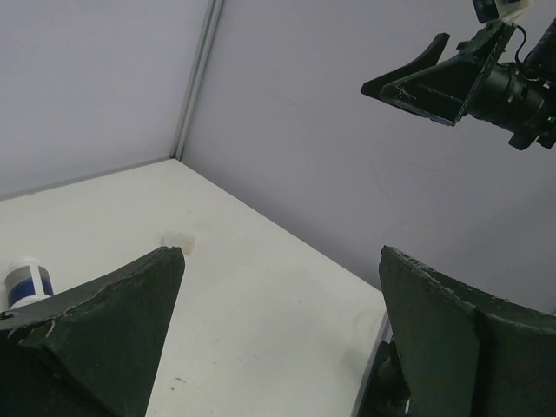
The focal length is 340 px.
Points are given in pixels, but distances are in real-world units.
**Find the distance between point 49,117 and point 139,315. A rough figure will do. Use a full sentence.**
The distance separating point 49,117 and point 139,315 is roughly 69 centimetres.

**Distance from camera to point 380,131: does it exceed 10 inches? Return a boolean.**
True

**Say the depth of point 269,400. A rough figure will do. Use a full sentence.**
The estimated depth of point 269,400 from the camera is 50 centimetres.

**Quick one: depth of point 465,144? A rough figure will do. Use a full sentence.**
From the lens, point 465,144 is about 71 centimetres away.

